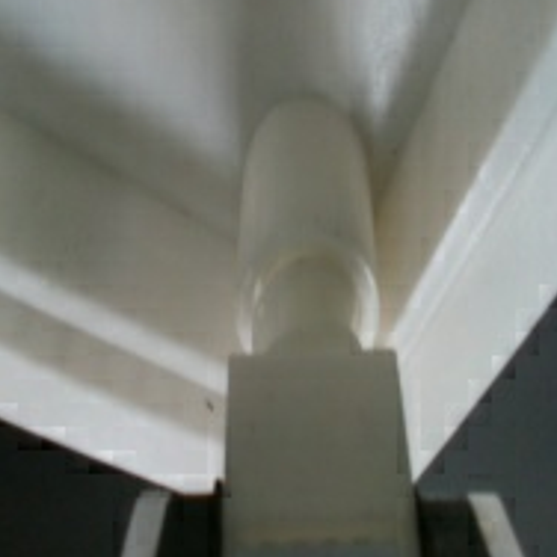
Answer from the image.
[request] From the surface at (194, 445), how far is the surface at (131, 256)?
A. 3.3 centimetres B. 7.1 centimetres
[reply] A
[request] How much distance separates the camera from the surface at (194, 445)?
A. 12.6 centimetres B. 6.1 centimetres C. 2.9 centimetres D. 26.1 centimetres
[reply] A
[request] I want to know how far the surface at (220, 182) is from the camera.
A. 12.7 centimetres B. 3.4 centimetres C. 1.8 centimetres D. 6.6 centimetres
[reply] A
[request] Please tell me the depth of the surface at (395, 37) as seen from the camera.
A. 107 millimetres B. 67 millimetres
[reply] A
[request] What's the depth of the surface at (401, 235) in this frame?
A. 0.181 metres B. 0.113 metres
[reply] B
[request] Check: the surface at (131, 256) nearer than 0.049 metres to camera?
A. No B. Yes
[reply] A
